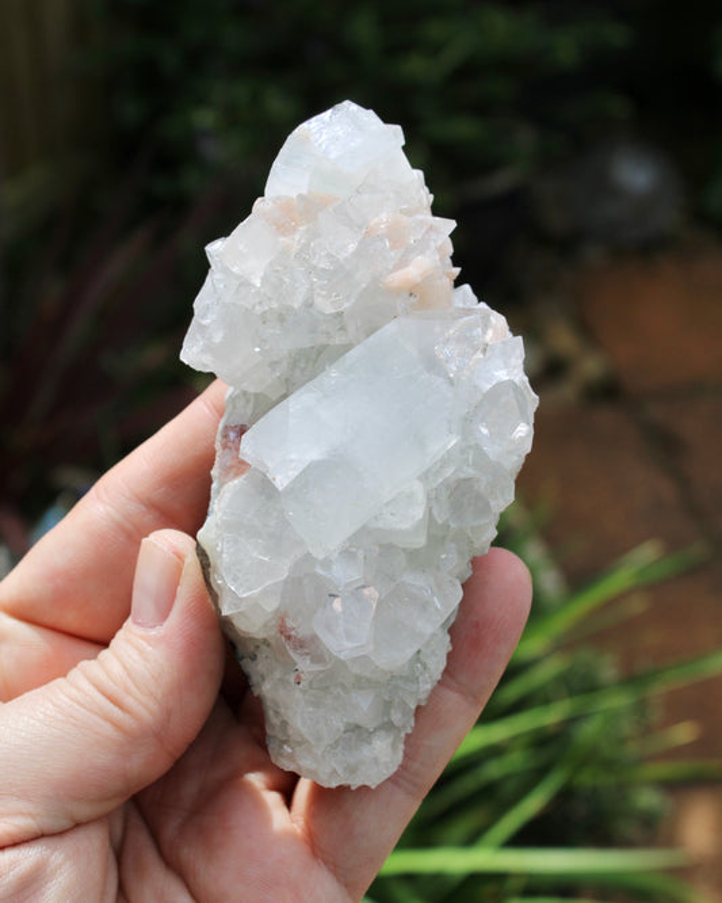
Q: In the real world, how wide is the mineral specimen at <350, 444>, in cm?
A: About 5.2cm
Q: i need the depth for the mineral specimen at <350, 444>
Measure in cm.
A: About 24.7cm
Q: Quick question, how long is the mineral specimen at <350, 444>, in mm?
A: About 113mm
